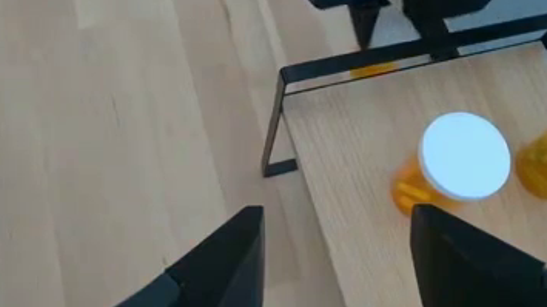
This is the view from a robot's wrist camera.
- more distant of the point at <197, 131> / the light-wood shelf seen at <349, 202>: The point at <197, 131>.
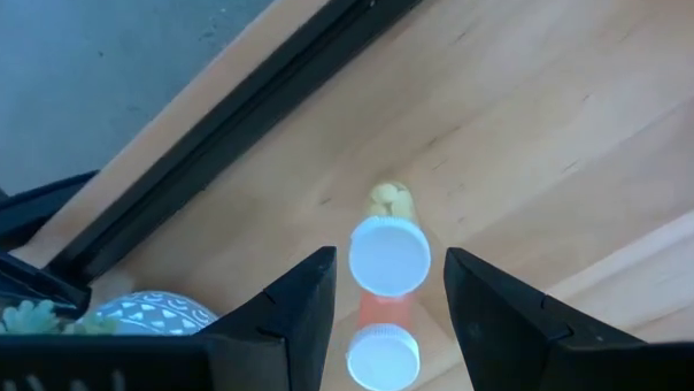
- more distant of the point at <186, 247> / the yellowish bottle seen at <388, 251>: The point at <186, 247>.
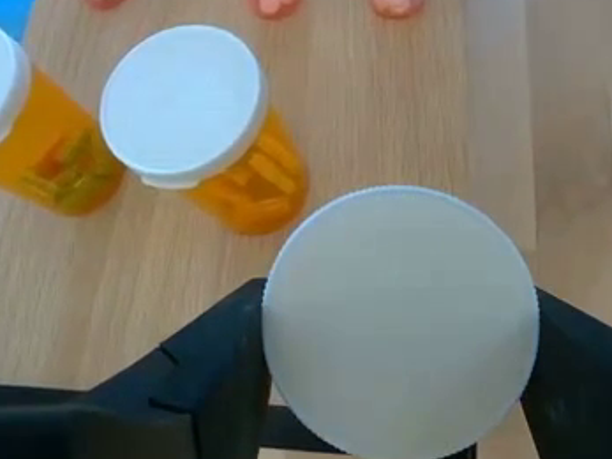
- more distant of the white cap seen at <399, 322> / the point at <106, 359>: The point at <106, 359>.
